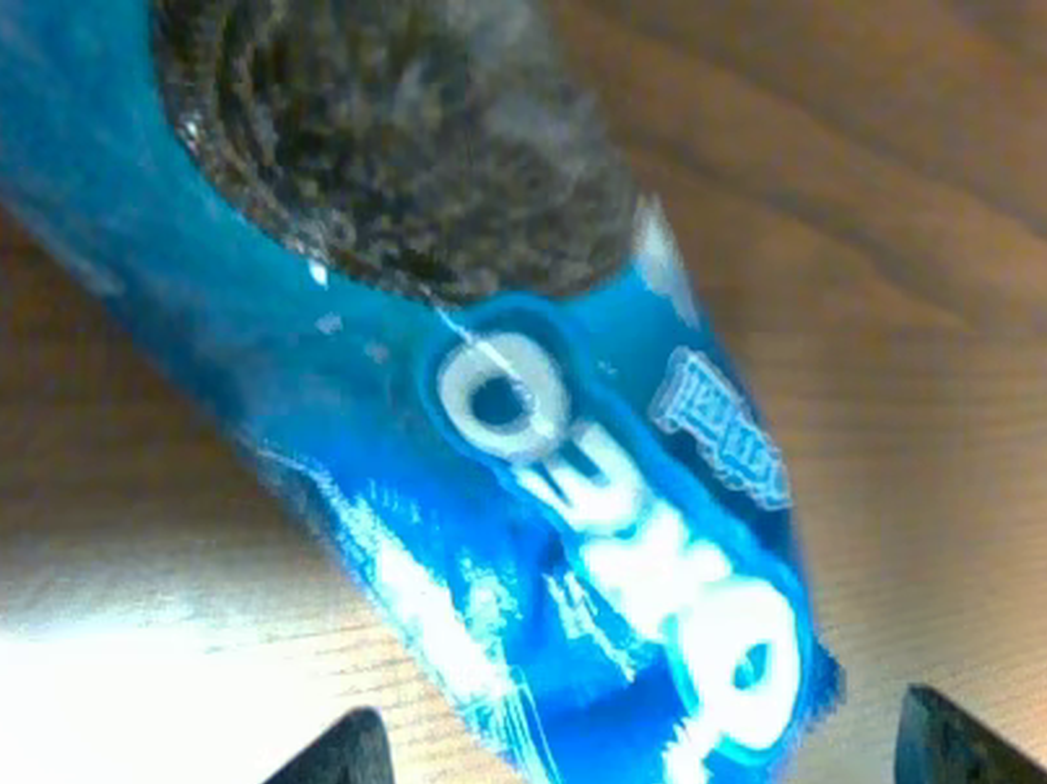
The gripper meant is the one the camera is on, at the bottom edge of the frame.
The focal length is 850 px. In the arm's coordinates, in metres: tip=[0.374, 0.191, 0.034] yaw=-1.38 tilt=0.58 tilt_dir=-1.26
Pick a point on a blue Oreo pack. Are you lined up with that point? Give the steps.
Blue Oreo pack: pixel (518, 445)
Spot straight below the gripper: (474, 611)
Error right in the picture ≈ -0.002 m
Error up in the picture ≈ 0.034 m
Picture right, in the arm's axes = (cos(yaw), sin(yaw)) = (cos(-1.38), sin(-1.38)) = (0.190, -0.982)
Picture up, in the arm's axes = (-sin(yaw), cos(yaw)) = (0.982, 0.190)
Move = error right × picture right + error up × picture up = -0.002 × (0.190, -0.982) + 0.034 × (0.982, 0.190) = (0.033, 0.008) m
Target = tip + move = (0.374, 0.191) + (0.033, 0.008) = (0.407, 0.199) m
Distance to move = √(0.033² + 0.008²) = 0.034 m
Lined up (within 0.02 m)? 0.034 ≥ 0.02, so no
